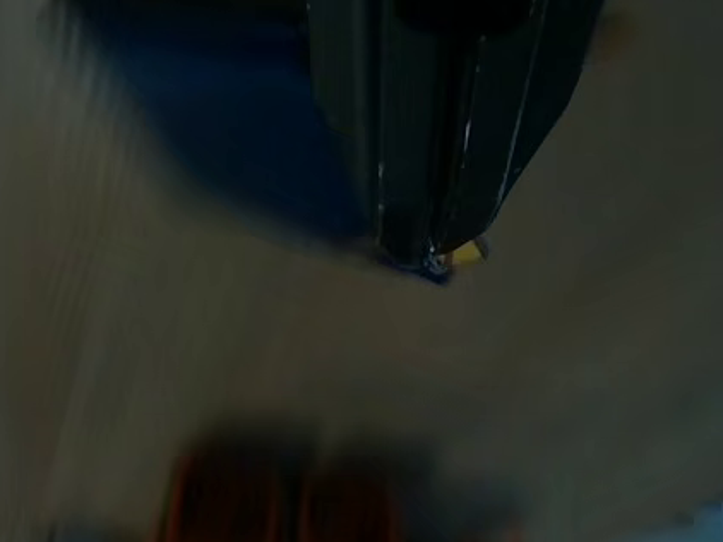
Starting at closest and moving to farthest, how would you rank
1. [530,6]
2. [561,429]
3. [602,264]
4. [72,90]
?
[530,6] < [72,90] < [602,264] < [561,429]

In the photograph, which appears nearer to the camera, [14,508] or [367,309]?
[367,309]

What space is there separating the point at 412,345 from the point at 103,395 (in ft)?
0.507

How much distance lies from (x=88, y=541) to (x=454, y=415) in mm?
302

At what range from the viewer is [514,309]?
0.294m

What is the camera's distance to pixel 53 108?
20.5cm

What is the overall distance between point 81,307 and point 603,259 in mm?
212

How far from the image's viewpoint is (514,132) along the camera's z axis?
76mm

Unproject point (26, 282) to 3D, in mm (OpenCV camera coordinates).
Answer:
(-131, 5, 267)

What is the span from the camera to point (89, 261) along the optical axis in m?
0.260

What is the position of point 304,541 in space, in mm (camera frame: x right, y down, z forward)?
(-32, 152, 371)

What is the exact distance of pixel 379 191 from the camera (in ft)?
0.283

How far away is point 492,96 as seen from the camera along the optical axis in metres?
0.072

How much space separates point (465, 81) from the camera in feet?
0.233

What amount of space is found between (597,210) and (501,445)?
0.193 m

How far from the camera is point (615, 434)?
1.284 feet

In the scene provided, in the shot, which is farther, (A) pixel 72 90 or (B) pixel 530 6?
(A) pixel 72 90

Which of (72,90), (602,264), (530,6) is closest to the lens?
(530,6)

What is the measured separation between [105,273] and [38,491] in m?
0.234

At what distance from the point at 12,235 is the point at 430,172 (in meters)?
0.213

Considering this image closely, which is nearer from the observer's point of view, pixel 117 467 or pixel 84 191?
pixel 84 191

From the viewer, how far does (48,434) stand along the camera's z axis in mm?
363

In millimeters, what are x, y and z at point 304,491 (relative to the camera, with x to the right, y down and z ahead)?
(-34, 131, 397)
